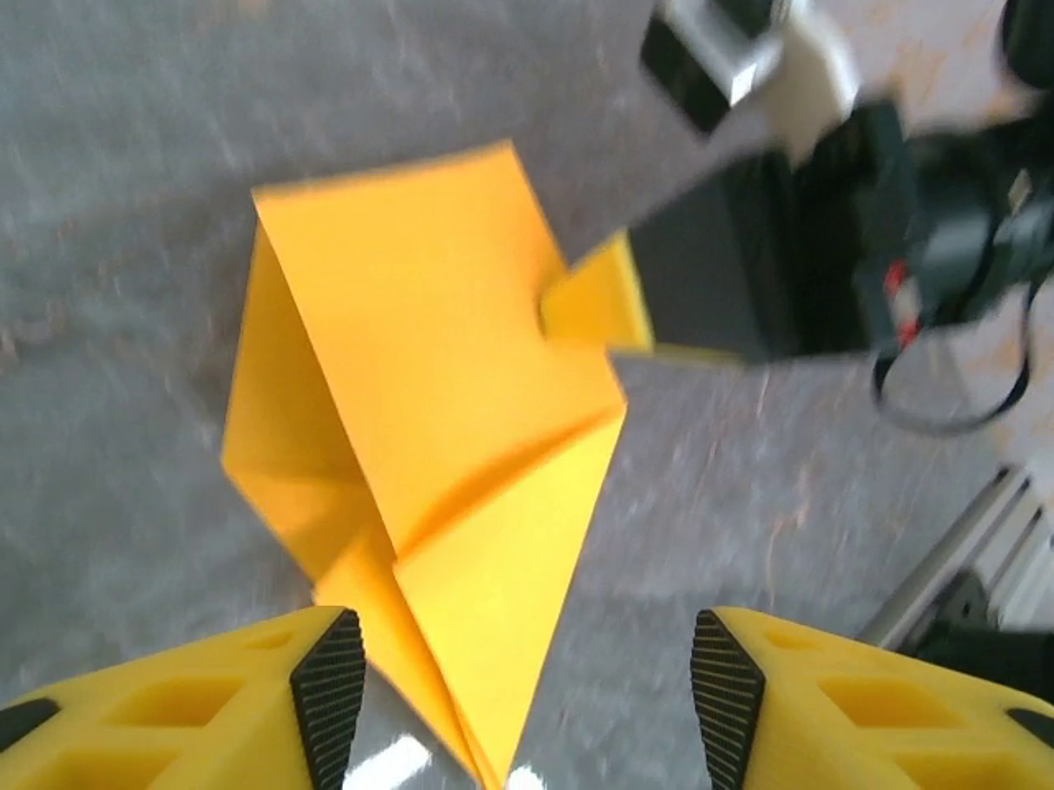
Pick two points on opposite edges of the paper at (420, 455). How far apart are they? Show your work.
Actual size ~ 16.1 cm
Edges: (391, 680), (460, 156)
Apparent size = sqrt((460 - 391)**2 + (680 - 156)**2) = 529 px
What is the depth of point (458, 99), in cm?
28.7
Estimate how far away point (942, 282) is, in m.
0.193
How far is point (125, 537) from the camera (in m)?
0.171
